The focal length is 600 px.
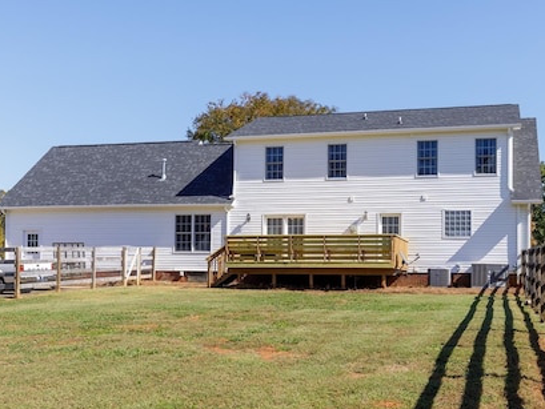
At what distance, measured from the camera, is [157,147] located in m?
30.6

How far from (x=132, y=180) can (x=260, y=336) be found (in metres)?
20.3

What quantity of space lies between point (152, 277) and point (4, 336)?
15.5 m

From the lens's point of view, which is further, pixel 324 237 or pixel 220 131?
pixel 220 131

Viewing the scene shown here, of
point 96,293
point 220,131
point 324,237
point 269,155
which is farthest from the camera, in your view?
point 220,131

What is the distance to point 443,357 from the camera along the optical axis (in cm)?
728

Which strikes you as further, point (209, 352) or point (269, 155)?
point (269, 155)

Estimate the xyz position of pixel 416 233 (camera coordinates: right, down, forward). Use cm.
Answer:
(576, 117, 2358)

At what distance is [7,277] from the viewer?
1903 centimetres

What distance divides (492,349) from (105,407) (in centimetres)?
499

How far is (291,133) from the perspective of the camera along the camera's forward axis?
25.0m

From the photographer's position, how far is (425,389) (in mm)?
5766

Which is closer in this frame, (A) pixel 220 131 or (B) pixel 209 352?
(B) pixel 209 352

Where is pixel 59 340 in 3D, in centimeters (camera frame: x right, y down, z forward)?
(-328, 209, 939)

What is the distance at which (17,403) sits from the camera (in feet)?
18.9

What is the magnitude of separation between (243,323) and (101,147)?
887 inches

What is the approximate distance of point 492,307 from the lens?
1396 cm

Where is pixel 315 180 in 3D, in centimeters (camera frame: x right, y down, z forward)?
(180, -101, 2492)

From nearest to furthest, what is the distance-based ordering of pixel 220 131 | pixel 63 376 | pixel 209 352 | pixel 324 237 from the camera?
pixel 63 376
pixel 209 352
pixel 324 237
pixel 220 131

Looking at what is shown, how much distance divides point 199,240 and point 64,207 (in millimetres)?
6454

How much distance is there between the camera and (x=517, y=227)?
73.2 feet

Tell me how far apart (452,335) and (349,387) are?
12.5ft

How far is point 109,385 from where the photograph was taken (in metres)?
6.32
